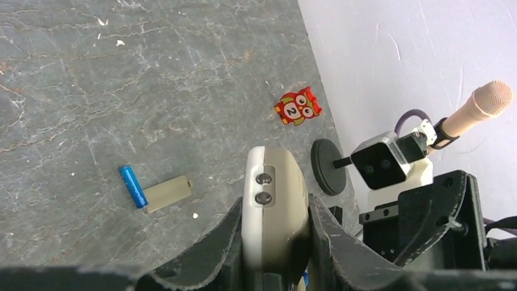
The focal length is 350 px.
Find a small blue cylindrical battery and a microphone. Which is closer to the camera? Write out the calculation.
Small blue cylindrical battery: at (134, 188), depth ~ 32.8 cm
Microphone: at (490, 100), depth ~ 47.9 cm
Comparison: 32.8 < 47.9
Closer to the camera: small blue cylindrical battery
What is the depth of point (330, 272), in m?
0.077
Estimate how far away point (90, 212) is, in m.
0.297
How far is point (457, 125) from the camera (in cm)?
54.7
